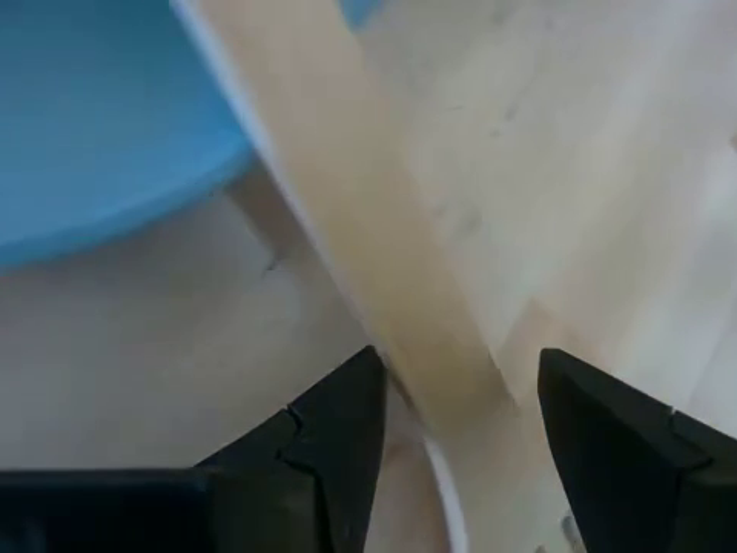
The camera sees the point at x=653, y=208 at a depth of 13 cm.
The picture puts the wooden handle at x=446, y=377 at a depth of 10 cm.
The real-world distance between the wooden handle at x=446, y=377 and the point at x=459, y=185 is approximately 4 cm.
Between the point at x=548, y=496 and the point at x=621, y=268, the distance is 7 cm.
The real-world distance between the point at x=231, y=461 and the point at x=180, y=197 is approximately 4 cm.
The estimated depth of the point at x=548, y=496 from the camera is 13 cm.
